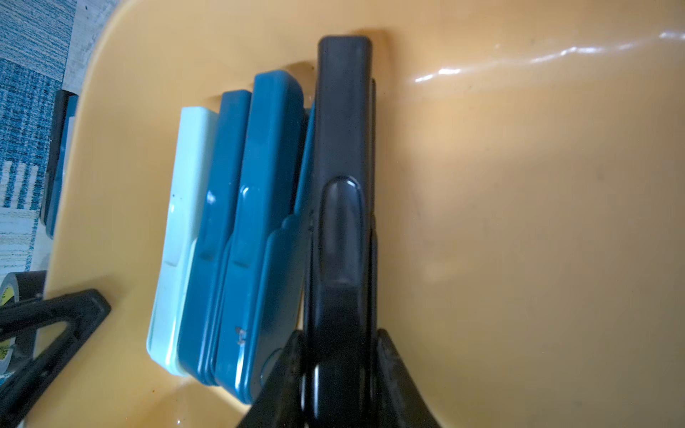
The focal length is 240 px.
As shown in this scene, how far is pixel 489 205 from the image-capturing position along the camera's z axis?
9.4 cm

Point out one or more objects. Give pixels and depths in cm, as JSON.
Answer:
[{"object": "black pruning pliers", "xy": [342, 129], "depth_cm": 9.1}]

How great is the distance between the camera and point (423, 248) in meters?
0.106

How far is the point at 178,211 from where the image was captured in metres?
0.136

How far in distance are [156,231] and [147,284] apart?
0.103 feet

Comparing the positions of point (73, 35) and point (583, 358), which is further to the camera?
point (73, 35)

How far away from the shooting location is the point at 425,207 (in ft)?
0.344

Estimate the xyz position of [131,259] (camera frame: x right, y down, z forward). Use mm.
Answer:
(-124, 26, 144)

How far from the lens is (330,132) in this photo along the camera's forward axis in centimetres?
9.1

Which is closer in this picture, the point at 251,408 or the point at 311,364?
the point at 251,408

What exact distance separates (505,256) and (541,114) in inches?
1.95

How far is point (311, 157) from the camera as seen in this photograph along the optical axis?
11.9 cm

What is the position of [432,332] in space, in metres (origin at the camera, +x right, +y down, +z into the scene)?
(0.040, 0.048, 0.103)

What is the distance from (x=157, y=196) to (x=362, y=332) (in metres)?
0.146

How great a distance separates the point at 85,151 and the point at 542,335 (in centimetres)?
22.1

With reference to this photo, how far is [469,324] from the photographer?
0.317 feet

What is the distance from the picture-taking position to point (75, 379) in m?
0.127
